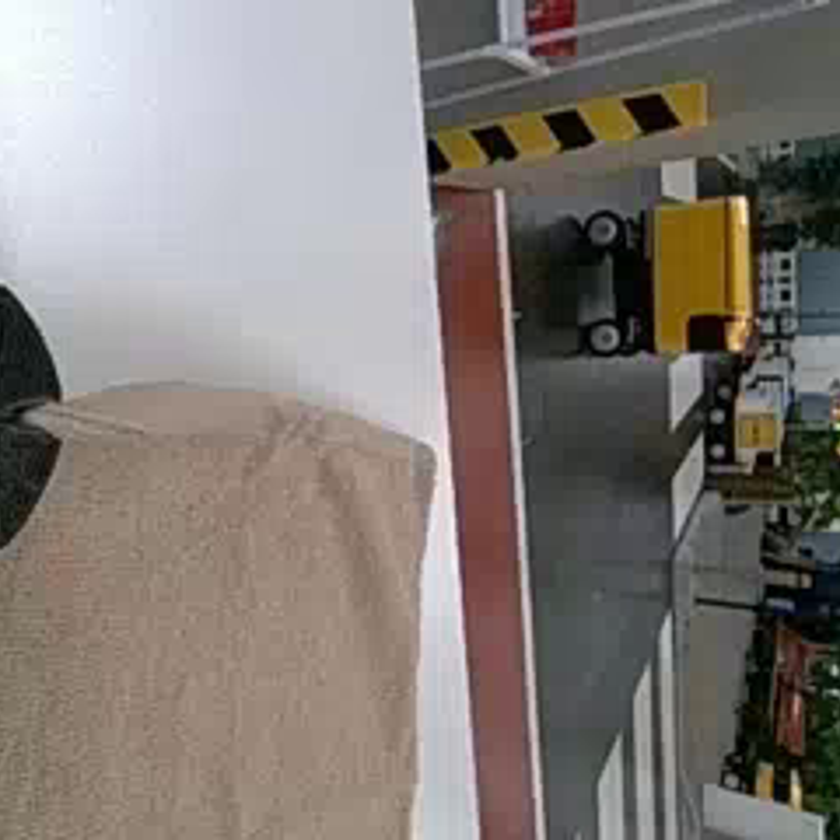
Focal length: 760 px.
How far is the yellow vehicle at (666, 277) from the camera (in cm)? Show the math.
Real size ≈ 70.5 cm
Edge pixels: (663, 208), (670, 354)
Size in the image = √((670 − 663)² + (354 − 208)²) = 146 px
Distance from the camera = focal length × real size / size in the image = 760 × 70.5 / 146 = 367.0 cm
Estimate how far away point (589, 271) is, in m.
4.105
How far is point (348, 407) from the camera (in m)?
0.414
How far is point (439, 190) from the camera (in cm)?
246.5
